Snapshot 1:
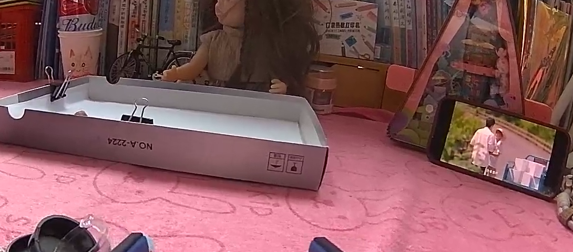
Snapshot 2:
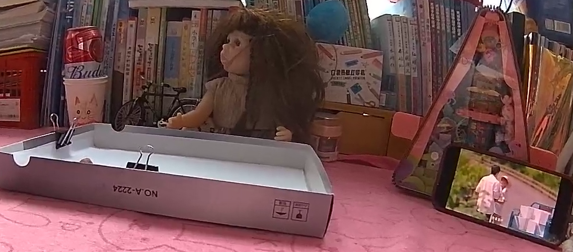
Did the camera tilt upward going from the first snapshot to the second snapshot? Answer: yes
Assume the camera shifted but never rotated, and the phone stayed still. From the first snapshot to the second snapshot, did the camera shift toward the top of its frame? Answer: yes
